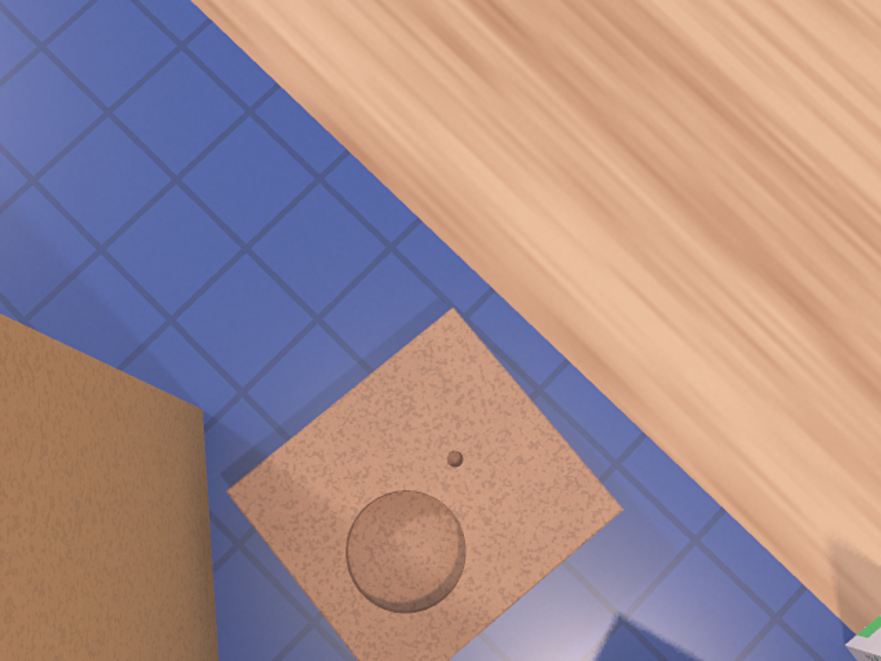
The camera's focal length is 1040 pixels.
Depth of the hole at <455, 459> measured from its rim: 4 millimetres
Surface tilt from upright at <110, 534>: 0°
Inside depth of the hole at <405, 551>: 9 millimetres
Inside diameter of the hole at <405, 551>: 33 millimetres
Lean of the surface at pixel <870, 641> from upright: 0°
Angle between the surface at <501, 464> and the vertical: 90°
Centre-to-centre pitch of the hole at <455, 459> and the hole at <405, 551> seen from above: 28 millimetres
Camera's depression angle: 80°
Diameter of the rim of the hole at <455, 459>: 5 millimetres
